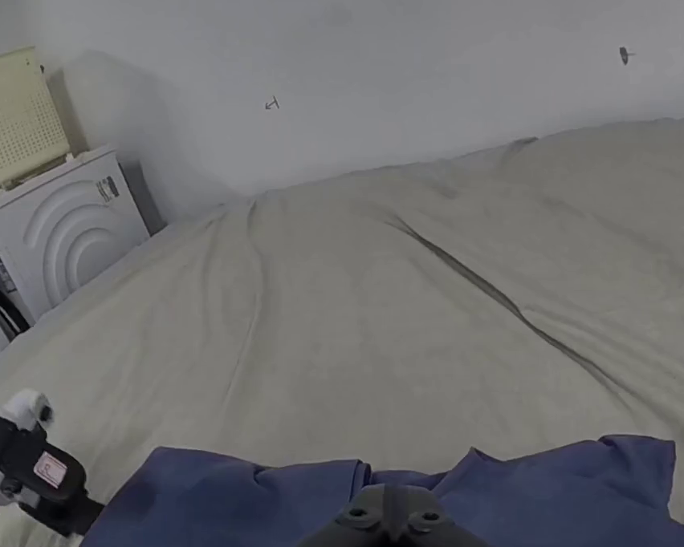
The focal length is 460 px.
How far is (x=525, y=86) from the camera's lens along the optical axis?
1.03m

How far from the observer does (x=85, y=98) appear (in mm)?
1547

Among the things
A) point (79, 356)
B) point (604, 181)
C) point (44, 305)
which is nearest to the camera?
point (604, 181)

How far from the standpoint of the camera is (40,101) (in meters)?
1.39

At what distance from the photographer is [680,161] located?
1.998ft

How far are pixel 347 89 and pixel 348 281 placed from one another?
31.56 inches

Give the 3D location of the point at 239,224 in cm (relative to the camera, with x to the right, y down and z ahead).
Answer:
(-24.9, -12.0, 109.0)

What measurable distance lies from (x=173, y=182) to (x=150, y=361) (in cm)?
114.8

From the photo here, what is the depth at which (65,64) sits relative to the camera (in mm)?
1509

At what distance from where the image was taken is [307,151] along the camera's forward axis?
133.3cm

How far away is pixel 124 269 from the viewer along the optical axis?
3.657 feet

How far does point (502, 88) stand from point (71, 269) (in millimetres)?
1319

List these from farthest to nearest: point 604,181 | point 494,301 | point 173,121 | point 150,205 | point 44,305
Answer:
point 150,205 > point 173,121 > point 44,305 > point 604,181 > point 494,301

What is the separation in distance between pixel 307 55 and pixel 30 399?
3.698 feet

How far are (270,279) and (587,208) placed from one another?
0.47 metres

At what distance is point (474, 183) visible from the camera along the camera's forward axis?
0.80 meters

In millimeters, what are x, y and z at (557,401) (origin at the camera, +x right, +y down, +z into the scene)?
(159, 96, 305)

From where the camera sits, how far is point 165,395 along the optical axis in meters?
0.50

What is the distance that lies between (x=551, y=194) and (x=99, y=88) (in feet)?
5.30

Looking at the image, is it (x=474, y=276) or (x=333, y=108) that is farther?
(x=333, y=108)

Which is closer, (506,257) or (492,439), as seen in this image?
(492,439)

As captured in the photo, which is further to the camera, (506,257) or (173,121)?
(173,121)

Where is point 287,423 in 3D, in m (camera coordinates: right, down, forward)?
(-0.051, 0.133, 0.390)
